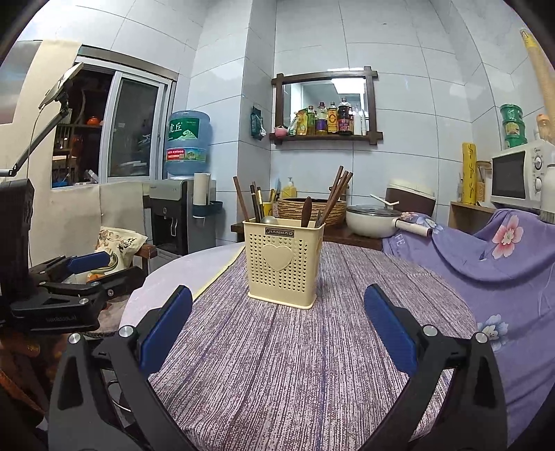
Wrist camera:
The physical width of the cream perforated utensil holder comes out to 5.3 in.
The purple striped cloth is at a depth of 8.4 in.
